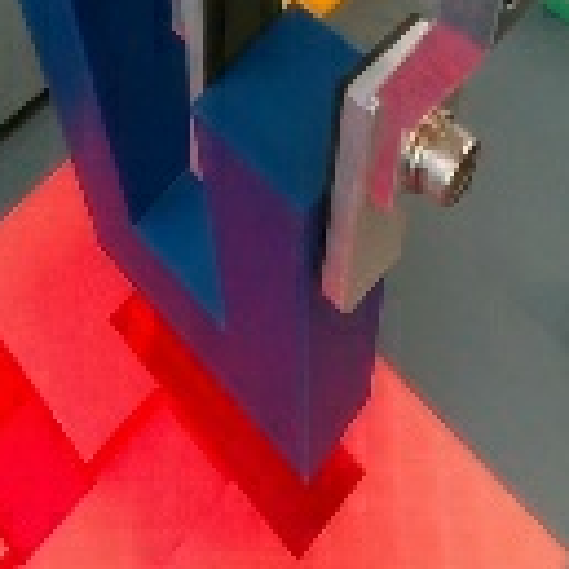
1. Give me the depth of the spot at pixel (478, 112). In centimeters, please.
38.7
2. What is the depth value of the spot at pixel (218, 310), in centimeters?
19.6
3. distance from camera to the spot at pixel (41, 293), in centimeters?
27.2
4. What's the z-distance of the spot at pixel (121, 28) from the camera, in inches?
6.8
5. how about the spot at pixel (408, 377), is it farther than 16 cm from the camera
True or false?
true
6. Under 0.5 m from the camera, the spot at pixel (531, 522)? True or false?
true
